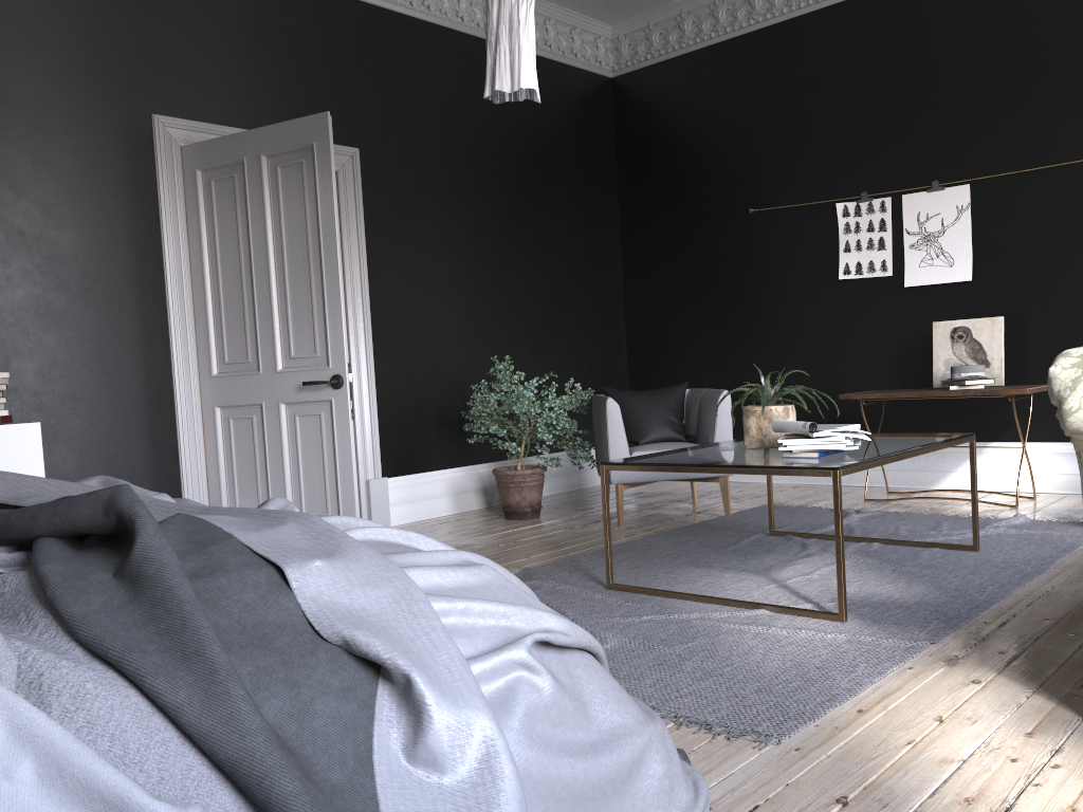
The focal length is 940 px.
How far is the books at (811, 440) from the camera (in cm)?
383.0
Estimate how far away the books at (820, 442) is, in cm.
383.8
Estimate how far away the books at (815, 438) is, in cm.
382.4
